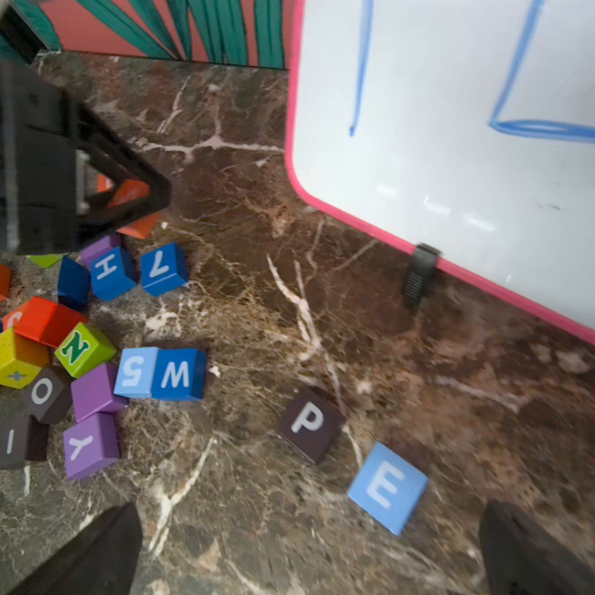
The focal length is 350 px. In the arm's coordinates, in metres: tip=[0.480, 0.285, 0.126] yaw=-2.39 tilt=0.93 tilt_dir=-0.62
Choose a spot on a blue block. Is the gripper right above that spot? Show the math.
Blue block: at (387, 489)
Where the gripper would land: (356, 516)
Offset right in the picture ≈ 0.019 m
Offset up in the picture ≈ 0.012 m
Picture right, in the arm's axes = (cos(yaw), sin(yaw)) = (cos(-2.39), sin(-2.39)) = (-0.731, -0.683)
Picture up, in the arm's axes = (-sin(yaw), cos(yaw)) = (0.683, -0.731)
Move = offset right × picture right + offset up × picture up = 0.019 × (-0.731, -0.683) + 0.012 × (0.683, -0.731) = (-0.006, -0.022) m
Goal = tip + move = (0.480, 0.285) + (-0.006, -0.022) = (0.474, 0.263) m
Distance to move = √((-0.006)² + (-0.022)²) = 0.023 m
Lined up (within 0.02 m)? 0.023 ≥ 0.02, so no
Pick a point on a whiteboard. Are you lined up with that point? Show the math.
Whiteboard: at (583, 143)
Where the gripper would land: (356, 516)
Offset right in the picture ≈ 0.108 m
Offset up in the picture ≈ 0.125 m
Picture right, in the arm's axes = (cos(yaw), sin(yaw)) = (cos(-2.39), sin(-2.39)) = (-0.731, -0.683)
Picture up, in the arm's axes = (-sin(yaw), cos(yaw)) = (0.683, -0.731)
Move = offset right × picture right + offset up × picture up = 0.108 × (-0.731, -0.683) + 0.125 × (0.683, -0.731) = (0.006, -0.165) m
Goal = tip + move = (0.480, 0.285) + (0.006, -0.165) = (0.486, 0.120) m
Distance to move = √(0.006² + (-0.165)²) = 0.165 m
Lined up (within 0.02 m)? 0.165 ≥ 0.02, so no
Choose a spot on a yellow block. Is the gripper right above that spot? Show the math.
Yellow block: at (16, 357)
Where the gripper would land: (356, 516)
Offset right in the picture ≈ -0.237 m
Offset up in the picture ≈ 0.092 m
Picture right, in the arm's axes = (cos(yaw), sin(yaw)) = (cos(-2.39), sin(-2.39)) = (-0.731, -0.683)
Picture up, in the arm's axes = (-sin(yaw), cos(yaw)) = (0.683, -0.731)
Move = offset right × picture right + offset up × picture up = -0.237 × (-0.731, -0.683) + 0.092 × (0.683, -0.731) = (0.236, 0.095) m
Goal = tip + move = (0.480, 0.285) + (0.236, 0.095) = (0.716, 0.380) m
Distance to move = √(0.236² + 0.095²) = 0.254 m
Lined up (within 0.02 m)? 0.254 ≥ 0.02, so no
